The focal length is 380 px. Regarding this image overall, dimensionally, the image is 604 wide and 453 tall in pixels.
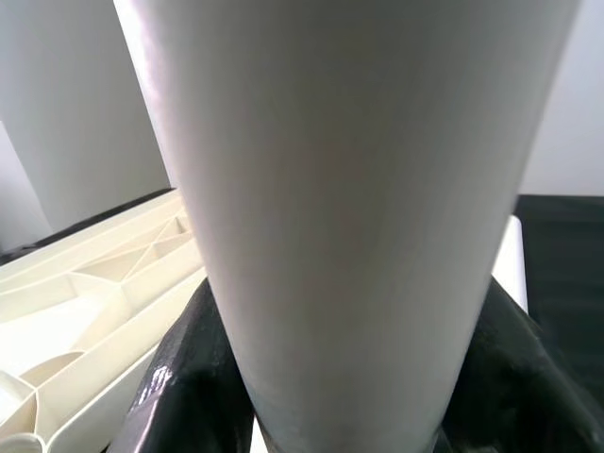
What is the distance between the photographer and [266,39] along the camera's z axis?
3.9 cm

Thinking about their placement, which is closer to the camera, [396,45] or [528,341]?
[396,45]

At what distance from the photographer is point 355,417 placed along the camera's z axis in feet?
0.183

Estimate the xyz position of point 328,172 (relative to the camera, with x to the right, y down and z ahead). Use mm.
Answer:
(3, -6, 45)

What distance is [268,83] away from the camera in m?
0.041

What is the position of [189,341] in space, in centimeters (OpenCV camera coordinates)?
(-1.8, 1.9, 6.1)

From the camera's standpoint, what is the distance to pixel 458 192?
0.048 meters

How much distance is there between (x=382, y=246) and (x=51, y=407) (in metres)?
0.234

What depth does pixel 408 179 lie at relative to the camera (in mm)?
45

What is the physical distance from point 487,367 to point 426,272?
0.064 ft

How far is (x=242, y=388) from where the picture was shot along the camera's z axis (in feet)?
0.205

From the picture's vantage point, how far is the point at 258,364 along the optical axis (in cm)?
5.6

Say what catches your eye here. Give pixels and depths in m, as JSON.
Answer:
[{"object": "leg", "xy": [359, 208], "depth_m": 0.047}]

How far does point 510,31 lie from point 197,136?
0.037m

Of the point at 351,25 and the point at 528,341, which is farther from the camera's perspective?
the point at 528,341

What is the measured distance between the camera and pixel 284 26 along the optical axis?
0.124 ft

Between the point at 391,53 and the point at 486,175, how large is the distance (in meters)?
0.021
